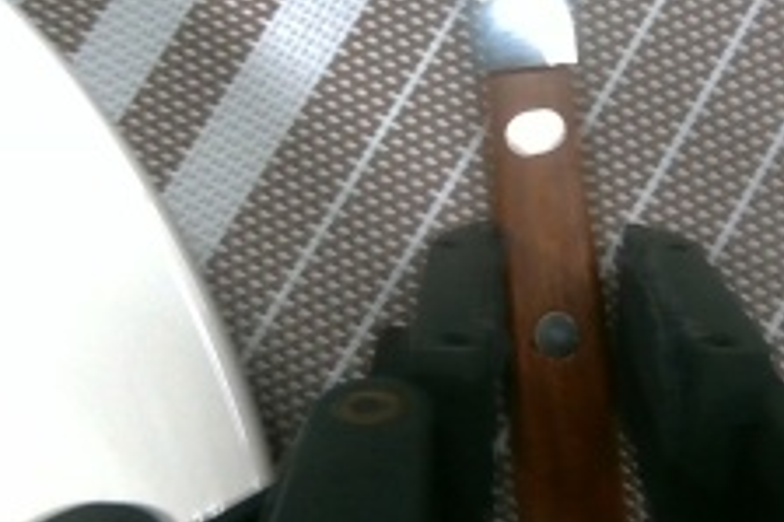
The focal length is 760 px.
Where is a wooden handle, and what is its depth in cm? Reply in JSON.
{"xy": [565, 460], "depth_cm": 9.0}
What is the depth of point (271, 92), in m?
0.114
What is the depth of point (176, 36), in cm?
11.4
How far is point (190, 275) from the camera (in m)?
0.077
